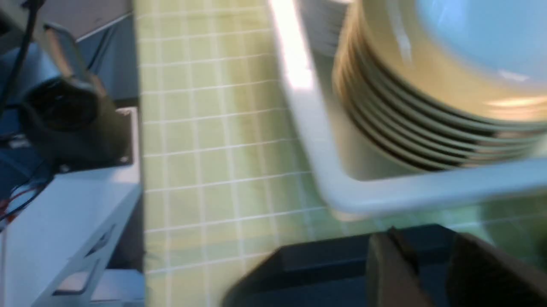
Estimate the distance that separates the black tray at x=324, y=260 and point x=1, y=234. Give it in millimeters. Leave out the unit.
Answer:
397
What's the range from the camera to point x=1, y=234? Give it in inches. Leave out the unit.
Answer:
18.8
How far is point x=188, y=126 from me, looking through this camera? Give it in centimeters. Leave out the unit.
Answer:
49.7
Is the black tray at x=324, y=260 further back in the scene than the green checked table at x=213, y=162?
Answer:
no
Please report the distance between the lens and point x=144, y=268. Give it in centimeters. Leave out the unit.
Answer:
41.4
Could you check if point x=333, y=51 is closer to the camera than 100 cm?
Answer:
yes
